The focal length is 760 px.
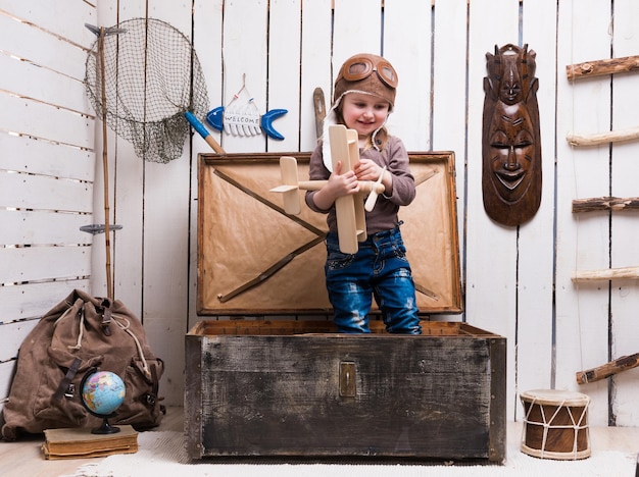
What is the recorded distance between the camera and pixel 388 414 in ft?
7.22

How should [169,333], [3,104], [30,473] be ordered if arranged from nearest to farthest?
[30,473], [3,104], [169,333]

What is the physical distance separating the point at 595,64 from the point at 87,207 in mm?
2020

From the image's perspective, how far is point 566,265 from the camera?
9.36 feet

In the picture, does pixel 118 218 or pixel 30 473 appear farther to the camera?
pixel 118 218

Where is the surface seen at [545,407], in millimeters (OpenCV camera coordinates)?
(686, 512, 2309)

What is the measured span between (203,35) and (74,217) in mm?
875

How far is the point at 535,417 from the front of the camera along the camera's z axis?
2.34 metres

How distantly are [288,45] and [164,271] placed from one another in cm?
102

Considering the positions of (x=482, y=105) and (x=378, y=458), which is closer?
(x=378, y=458)

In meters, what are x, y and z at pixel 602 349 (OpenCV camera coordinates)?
(1.05, 0.41, 2.82)

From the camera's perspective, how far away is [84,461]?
224 centimetres

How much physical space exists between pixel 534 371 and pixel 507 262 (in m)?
0.42

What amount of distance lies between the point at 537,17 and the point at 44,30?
182 cm

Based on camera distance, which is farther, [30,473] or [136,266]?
[136,266]

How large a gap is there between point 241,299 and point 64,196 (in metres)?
0.77

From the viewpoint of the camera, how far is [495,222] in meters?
2.89

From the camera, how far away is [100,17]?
3072 millimetres

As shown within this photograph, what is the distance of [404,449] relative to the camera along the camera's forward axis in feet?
7.22

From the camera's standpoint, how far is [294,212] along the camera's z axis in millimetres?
2303

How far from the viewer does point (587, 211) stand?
2.82m

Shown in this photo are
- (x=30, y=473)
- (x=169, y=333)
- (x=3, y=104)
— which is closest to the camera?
(x=30, y=473)

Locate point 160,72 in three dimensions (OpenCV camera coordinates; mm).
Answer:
(-623, -651, 2988)
